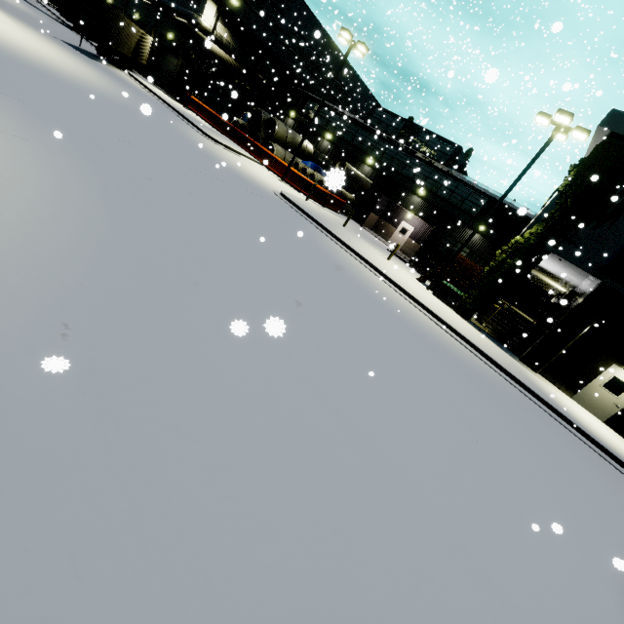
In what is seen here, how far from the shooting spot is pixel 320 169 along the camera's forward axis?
95.1 ft

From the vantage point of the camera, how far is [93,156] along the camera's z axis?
25.2ft

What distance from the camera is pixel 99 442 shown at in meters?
2.60

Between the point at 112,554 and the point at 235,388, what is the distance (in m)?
1.99

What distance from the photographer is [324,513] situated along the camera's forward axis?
10.5 ft

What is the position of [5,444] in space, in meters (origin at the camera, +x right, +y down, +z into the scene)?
(-2.21, 0.95, 2.24)

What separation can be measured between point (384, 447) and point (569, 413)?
1189 centimetres

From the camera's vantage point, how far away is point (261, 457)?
3.32m

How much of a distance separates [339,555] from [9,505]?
102 inches

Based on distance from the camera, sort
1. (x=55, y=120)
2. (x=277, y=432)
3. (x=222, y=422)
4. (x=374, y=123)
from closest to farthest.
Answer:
(x=222, y=422), (x=277, y=432), (x=55, y=120), (x=374, y=123)

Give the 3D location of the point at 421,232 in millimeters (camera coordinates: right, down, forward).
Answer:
(10371, -7513, 29500)

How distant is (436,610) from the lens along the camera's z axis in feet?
9.86

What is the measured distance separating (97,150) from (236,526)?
9626 millimetres

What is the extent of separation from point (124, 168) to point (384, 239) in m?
26.6

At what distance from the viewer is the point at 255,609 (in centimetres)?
226

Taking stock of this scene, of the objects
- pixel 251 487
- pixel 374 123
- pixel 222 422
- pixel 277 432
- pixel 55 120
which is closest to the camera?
pixel 251 487

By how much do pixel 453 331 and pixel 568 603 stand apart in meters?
10.3

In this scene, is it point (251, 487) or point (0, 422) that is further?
point (251, 487)

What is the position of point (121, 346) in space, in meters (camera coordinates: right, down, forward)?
(-2.14, 0.39, 3.50)

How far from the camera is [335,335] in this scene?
688cm

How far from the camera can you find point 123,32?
83.8ft

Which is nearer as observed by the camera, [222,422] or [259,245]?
[222,422]

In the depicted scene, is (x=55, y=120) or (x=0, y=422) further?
(x=55, y=120)
